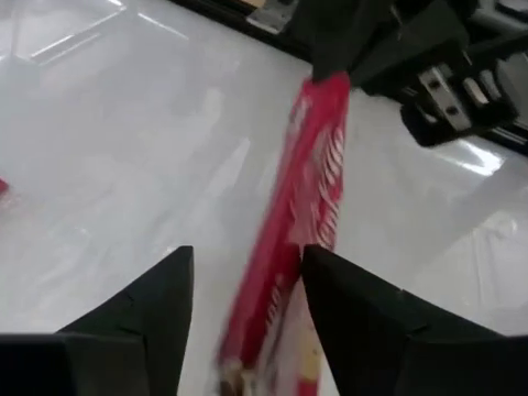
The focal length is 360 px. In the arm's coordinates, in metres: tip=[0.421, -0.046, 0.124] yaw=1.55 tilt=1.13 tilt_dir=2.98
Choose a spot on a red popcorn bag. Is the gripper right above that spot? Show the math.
Red popcorn bag: pixel (288, 341)
Spot straight below the gripper: (246, 263)
Error right in the image ≈ 0.015 m
Error up in the image ≈ -0.019 m
Image right, in the arm's axes = (cos(yaw), sin(yaw)) = (cos(1.55), sin(1.55)) = (0.021, 1.000)
Image up, in the arm's axes = (-sin(yaw), cos(yaw)) = (-1.000, 0.021)
Move = error right × image right + error up × image up = 0.015 × (0.021, 1.000) + (-0.019) × (-1.000, 0.021) = (0.019, 0.015) m
New position = tip + move = (0.421, -0.046) + (0.019, 0.015) = (0.440, -0.031) m
Length of the move = √(0.019² + 0.015²) = 0.024 m
Lined up (within 0.02 m)? 0.024 ≥ 0.02, so no
